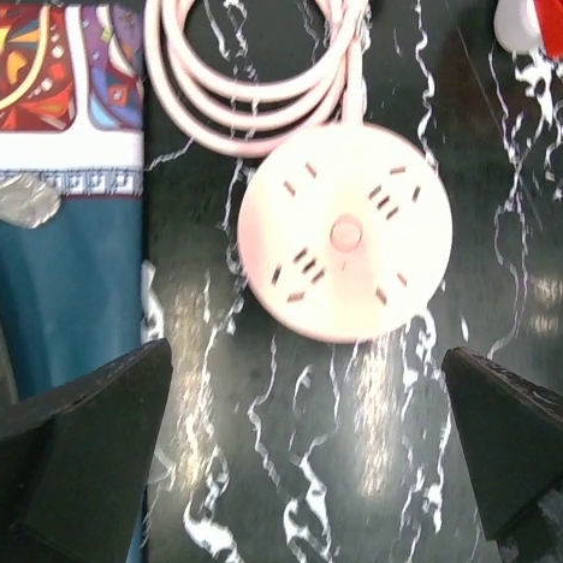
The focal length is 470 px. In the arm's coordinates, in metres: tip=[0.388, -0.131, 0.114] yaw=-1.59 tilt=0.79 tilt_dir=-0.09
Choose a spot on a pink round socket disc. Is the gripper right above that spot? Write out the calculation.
Pink round socket disc: pixel (345, 219)
Where the gripper would land: (302, 323)
Gap right in the picture ≈ 0.019 m
Gap up in the picture ≈ 0.048 m
Picture right, in the arm's axes = (cos(yaw), sin(yaw)) = (cos(-1.59), sin(-1.59)) = (-0.019, -1.000)
Picture up, in the arm's axes = (-sin(yaw), cos(yaw)) = (1.000, -0.019)
Move = gap right · picture right + gap up · picture up = 0.019 · (-0.019, -1.000) + 0.048 · (1.000, -0.019) = (0.048, -0.020) m
Goal = tip + move = (0.388, -0.131) + (0.048, -0.020) = (0.436, -0.151) m
Distance to move = √(0.048² + (-0.020)²) = 0.052 m
Lined up (within 0.02 m)? 0.052 ≥ 0.02, so no
